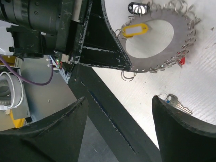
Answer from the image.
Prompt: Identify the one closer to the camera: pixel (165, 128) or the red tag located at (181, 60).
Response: pixel (165, 128)

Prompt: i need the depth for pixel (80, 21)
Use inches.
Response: 6.6

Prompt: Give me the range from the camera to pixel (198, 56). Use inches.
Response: 9.2

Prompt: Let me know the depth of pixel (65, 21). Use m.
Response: 0.159

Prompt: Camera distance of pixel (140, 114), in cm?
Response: 32.3

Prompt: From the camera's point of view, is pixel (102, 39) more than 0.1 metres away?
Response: yes

